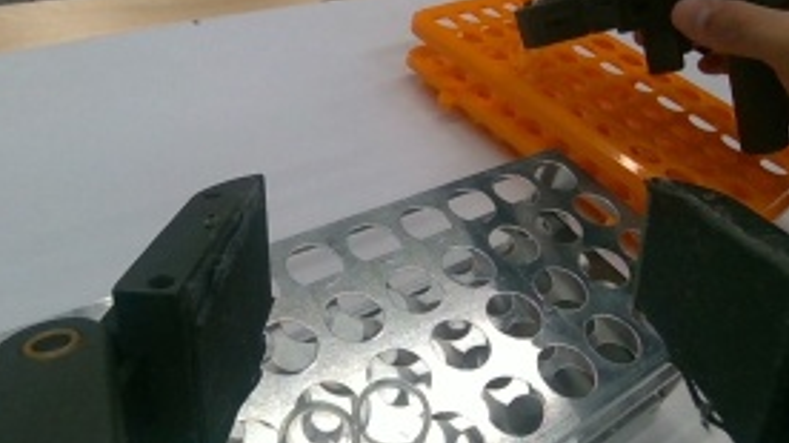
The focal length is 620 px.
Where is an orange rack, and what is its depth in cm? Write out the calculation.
Location: (570, 98)
Opposite edges: (416, 15), (781, 211)
Span in pixels = √((781 - 416)² + (211 - 15)²) = 414 px
Real span ≈ 24.3 cm
Distance from the camera = focal length · real span / span in pixels = 620 · 24.3 / 414 = 36.4 cm
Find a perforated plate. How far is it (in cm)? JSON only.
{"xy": [455, 290], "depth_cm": 20.3}
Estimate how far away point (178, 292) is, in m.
0.069
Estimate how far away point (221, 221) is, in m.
0.086
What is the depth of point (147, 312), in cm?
7.0
